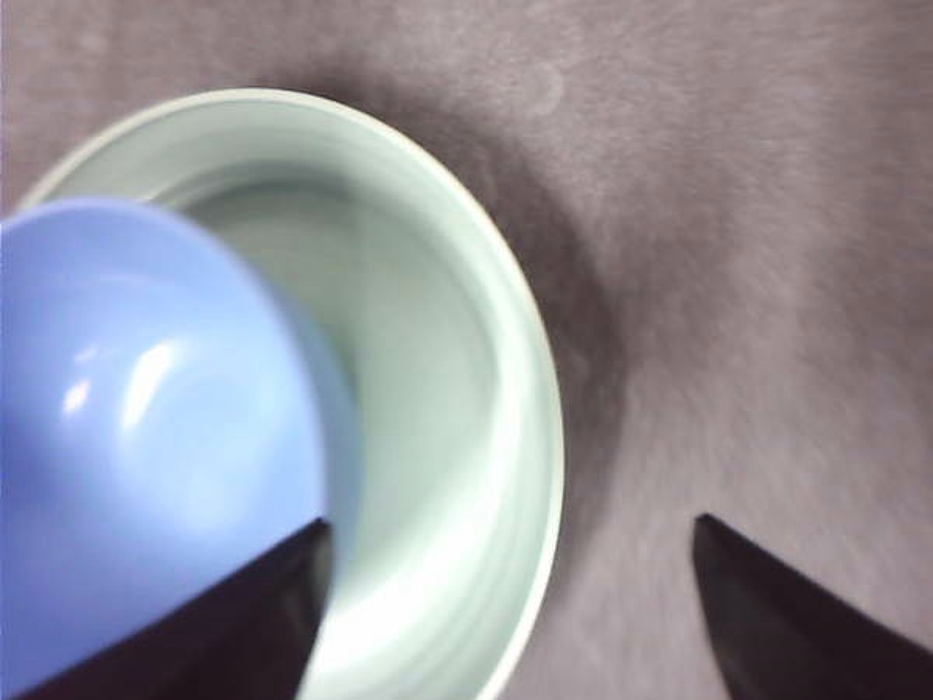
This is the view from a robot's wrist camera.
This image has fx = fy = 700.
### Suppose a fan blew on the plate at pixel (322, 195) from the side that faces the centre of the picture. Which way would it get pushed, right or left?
left

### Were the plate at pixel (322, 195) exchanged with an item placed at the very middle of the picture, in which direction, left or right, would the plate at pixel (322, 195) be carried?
right

